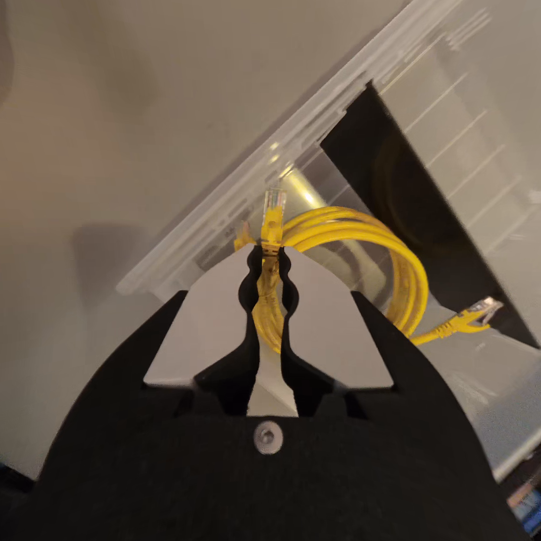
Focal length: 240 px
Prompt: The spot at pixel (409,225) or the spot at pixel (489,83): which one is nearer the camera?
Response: The spot at pixel (409,225).

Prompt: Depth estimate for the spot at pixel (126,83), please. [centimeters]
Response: Approximately 15.9 centimeters.

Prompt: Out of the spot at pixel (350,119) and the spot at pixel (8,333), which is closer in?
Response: The spot at pixel (350,119).

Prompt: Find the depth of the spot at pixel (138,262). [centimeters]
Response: Approximately 18.2 centimeters.

